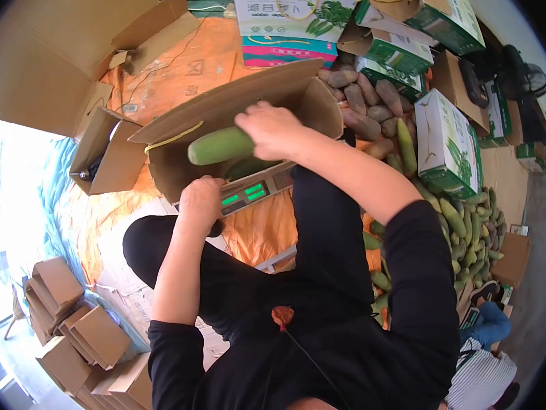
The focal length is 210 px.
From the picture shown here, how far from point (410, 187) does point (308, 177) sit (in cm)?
17.5

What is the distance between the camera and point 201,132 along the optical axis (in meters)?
0.41

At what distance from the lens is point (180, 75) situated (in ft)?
2.27

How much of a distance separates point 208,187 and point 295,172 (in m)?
0.15

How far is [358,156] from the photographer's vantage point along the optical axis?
239 millimetres

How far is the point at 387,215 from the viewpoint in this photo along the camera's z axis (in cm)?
22.6

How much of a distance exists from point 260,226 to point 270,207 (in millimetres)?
75

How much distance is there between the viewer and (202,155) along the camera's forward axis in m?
0.33

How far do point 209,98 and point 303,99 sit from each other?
268mm

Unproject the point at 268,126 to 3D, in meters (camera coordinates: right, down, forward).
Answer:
(-0.005, -0.114, 0.291)

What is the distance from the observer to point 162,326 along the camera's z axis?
0.24 m

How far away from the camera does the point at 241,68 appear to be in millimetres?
705

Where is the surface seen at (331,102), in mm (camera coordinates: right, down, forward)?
(116, -199, 365)

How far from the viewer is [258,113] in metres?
0.31

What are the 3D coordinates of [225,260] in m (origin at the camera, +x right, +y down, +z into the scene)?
(-0.107, 0.126, 0.453)

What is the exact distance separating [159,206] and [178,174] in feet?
1.29

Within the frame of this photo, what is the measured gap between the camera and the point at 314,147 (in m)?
0.26
